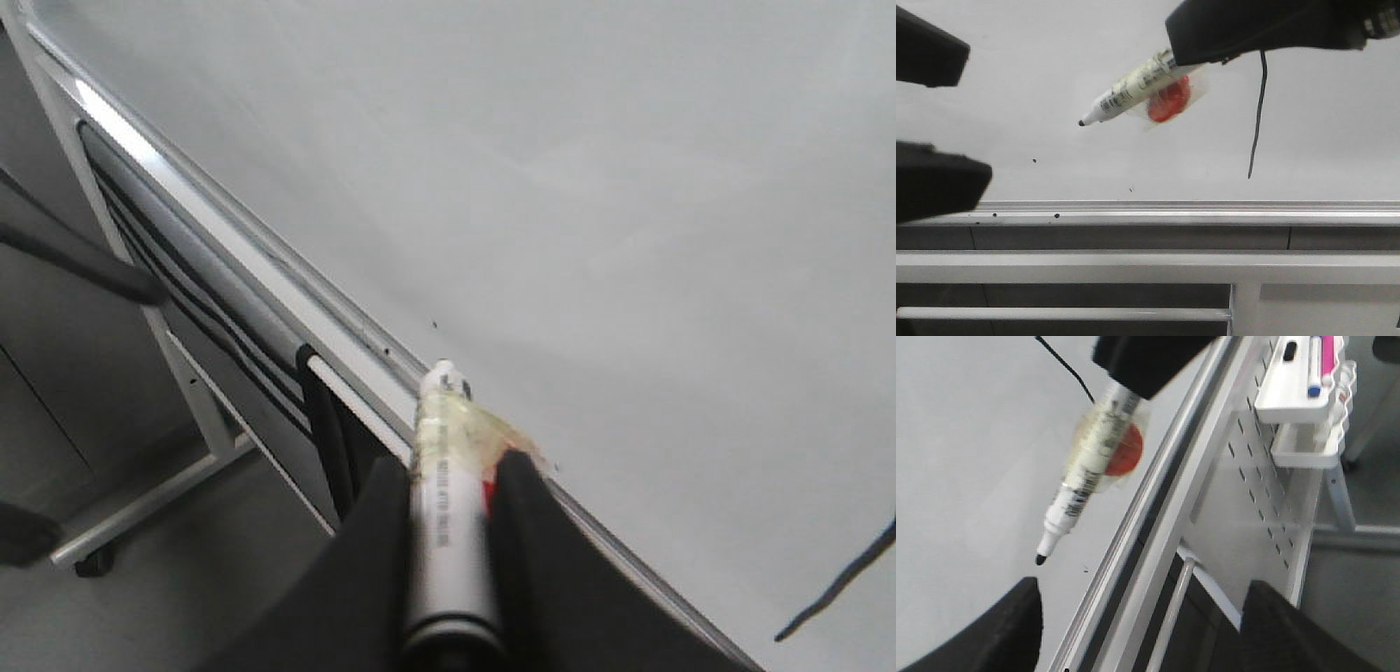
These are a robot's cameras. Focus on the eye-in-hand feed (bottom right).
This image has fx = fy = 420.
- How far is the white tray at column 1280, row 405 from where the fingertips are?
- It's 43.7 centimetres.
